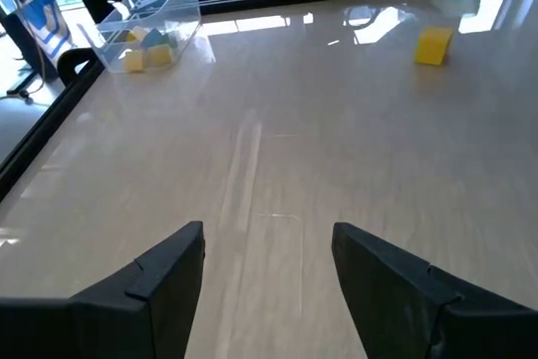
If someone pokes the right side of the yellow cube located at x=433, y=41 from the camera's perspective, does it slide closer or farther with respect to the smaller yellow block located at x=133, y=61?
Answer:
closer
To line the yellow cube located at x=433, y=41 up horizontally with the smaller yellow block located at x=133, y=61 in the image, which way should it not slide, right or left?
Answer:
right
